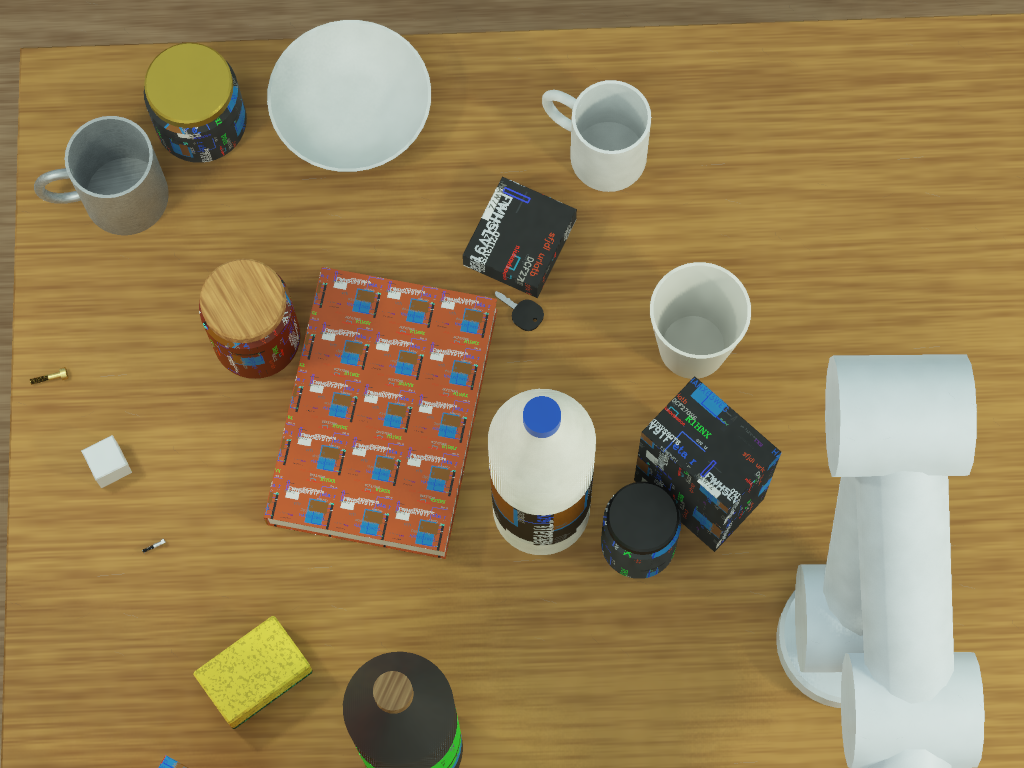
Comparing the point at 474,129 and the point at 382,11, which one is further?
the point at 382,11

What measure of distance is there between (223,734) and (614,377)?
1.569 feet

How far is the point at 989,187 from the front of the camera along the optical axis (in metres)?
2.273

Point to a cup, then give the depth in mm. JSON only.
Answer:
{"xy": [698, 317], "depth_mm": 2235}

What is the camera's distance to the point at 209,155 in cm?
226.8

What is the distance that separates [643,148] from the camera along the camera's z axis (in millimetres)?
2214

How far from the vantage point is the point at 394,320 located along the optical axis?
7.249 ft

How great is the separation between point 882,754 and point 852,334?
47.8 cm

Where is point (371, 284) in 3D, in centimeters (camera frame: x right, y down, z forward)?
(-12.9, -9.1, 221.9)

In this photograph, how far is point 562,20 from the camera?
3.204 meters

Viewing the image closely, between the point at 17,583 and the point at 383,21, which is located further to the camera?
the point at 383,21

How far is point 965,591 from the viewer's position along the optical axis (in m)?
2.164

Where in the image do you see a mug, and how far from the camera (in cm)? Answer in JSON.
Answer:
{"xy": [605, 133], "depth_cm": 228.8}

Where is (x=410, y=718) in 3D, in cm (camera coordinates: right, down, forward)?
(-7.8, 25.7, 185.8)

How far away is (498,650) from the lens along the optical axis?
2153mm

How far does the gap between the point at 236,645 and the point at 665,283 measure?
1.621 ft

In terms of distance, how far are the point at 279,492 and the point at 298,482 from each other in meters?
0.019

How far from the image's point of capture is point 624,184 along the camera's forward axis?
2.266 metres

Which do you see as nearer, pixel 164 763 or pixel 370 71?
pixel 164 763
